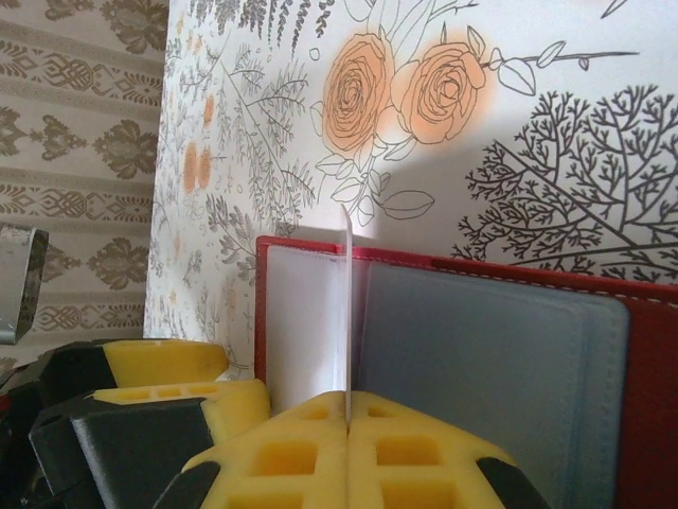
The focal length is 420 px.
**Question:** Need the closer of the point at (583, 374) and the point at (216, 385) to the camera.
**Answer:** point at (583, 374)

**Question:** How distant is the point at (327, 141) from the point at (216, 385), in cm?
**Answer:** 10.0

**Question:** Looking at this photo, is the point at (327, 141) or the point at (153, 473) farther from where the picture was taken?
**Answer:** point at (327, 141)

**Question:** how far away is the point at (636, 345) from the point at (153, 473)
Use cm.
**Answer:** 13.4

